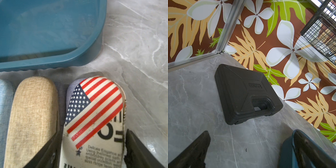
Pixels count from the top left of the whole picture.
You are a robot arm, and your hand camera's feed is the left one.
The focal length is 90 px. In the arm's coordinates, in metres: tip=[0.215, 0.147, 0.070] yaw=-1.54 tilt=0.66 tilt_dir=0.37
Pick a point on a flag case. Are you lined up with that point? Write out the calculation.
Flag case: pixel (95, 102)
Going straight down, the gripper lands at: (91, 137)
Gap right in the image ≈ 0.007 m
Gap up in the image ≈ 0.034 m
Image right, in the arm's axes = (cos(yaw), sin(yaw)) = (cos(-1.54), sin(-1.54)) = (0.031, -1.000)
Image up, in the arm's axes = (-sin(yaw), cos(yaw)) = (1.000, 0.031)
Move = gap right × image right + gap up × image up = 0.007 × (0.031, -1.000) + 0.034 × (1.000, 0.031) = (0.034, -0.006) m
Target = tip + move = (0.215, 0.147) + (0.034, -0.006) = (0.249, 0.141) m
Distance to move = √(0.034² + (-0.006)²) = 0.035 m
Lined up (within 0.02 m)? 0.035 ≥ 0.02, so no
